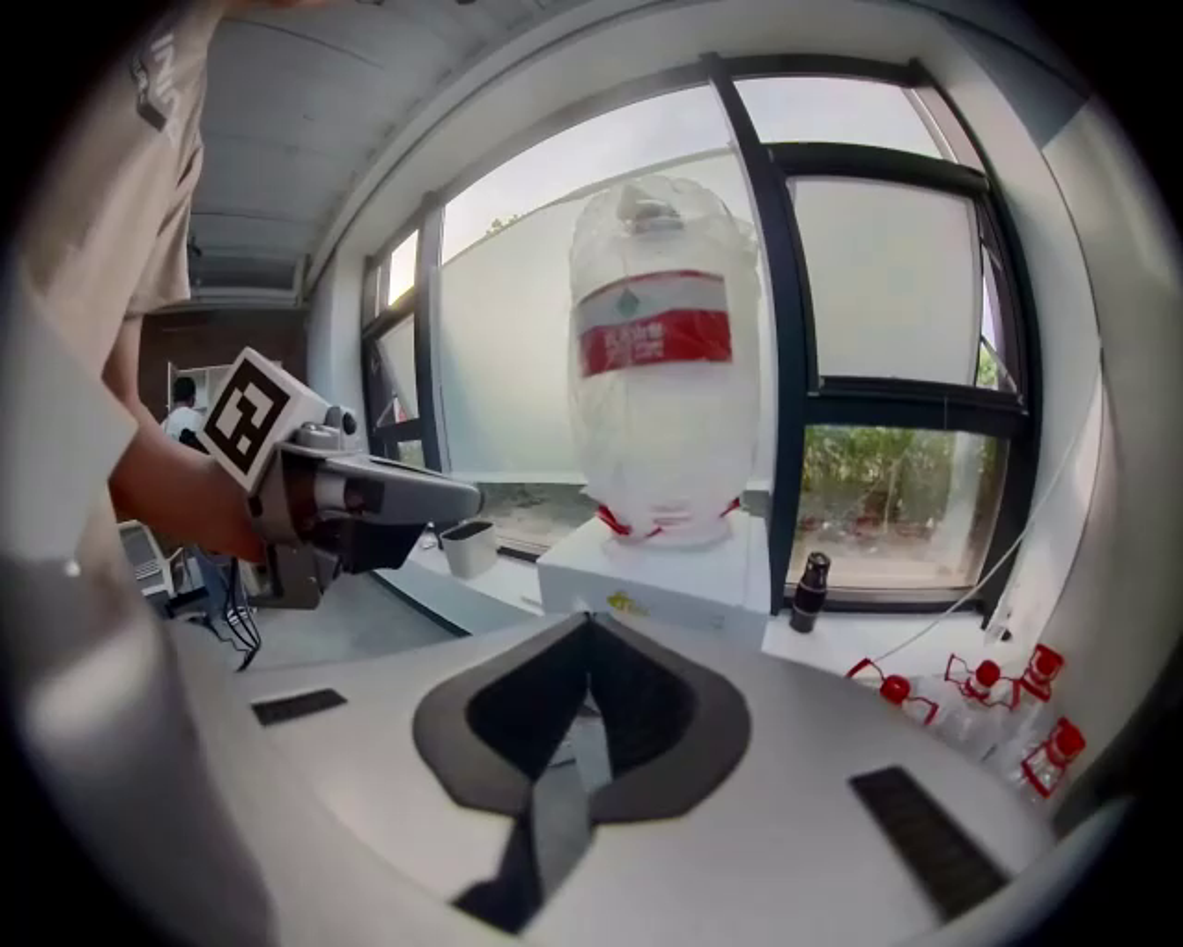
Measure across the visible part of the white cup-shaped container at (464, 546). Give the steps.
Real size ≈ 22.2 cm
Opposite edges: (447, 558), (494, 539)
Size in pixels = √((494 - 447)² + (558 - 539)²) = 51 px
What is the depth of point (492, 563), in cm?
124.0
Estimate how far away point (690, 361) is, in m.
0.261
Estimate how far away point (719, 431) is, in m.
0.279
